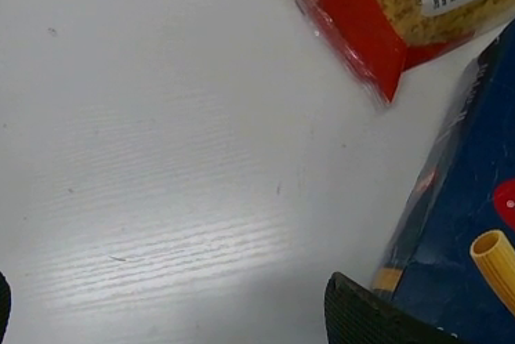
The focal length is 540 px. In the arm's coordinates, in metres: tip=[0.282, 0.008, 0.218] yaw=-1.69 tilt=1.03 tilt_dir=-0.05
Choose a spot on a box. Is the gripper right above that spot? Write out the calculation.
Box: pixel (506, 256)
Going straight down, the gripper lands at: (214, 291)
Gap right in the image ≈ 0.149 m
Gap up in the image ≈ 0.016 m
Image right, in the arm's axes = (cos(yaw), sin(yaw)) = (cos(-1.69), sin(-1.69)) = (-0.119, -0.993)
Image up, in the arm's axes = (-sin(yaw), cos(yaw)) = (0.993, -0.119)
Move = gap right × image right + gap up × image up = 0.149 × (-0.119, -0.993) + 0.016 × (0.993, -0.119) = (-0.002, -0.150) m
Target = tip + move = (0.282, 0.008) + (-0.002, -0.150) = (0.280, -0.142) m
Length of the move = √((-0.002)² + (-0.150)²) = 0.150 m
Lined up (within 0.02 m)? 0.150 ≥ 0.02, so no
